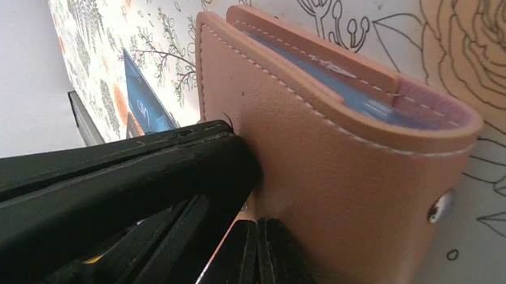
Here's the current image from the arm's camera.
The gripper should point straight at the card holder at 363,168. How far must it move in each in-plane direction?
=> 2 centimeters right / 4 centimeters up
